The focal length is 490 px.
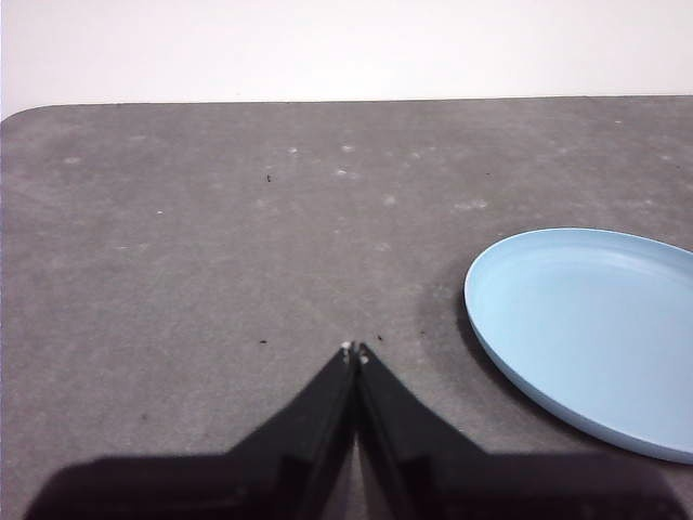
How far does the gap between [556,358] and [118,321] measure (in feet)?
0.895

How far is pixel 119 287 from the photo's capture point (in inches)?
13.61

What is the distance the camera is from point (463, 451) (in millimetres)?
77

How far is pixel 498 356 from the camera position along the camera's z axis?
0.877ft

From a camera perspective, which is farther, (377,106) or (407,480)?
(377,106)

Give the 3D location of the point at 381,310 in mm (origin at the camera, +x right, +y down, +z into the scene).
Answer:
(18, 34, 334)

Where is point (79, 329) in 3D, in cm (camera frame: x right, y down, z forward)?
(-17.2, 4.3, 30.9)

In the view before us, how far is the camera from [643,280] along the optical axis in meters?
0.358

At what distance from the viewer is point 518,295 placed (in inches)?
13.47

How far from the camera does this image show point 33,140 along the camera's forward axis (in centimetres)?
58.4

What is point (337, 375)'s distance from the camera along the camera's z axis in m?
0.109

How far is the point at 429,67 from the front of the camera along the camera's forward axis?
75.0 centimetres

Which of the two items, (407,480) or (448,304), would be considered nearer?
(407,480)

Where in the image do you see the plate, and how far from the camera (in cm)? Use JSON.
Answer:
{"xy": [590, 324], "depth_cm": 31.9}

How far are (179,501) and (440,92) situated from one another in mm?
791

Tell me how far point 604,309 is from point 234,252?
272mm

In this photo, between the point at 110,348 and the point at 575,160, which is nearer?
the point at 110,348

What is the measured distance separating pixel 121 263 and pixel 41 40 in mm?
478
